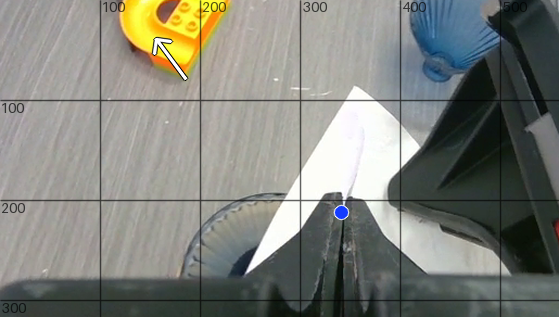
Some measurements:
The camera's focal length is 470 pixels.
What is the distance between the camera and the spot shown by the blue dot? about 5.0 in
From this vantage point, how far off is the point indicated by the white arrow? about 17.7 in
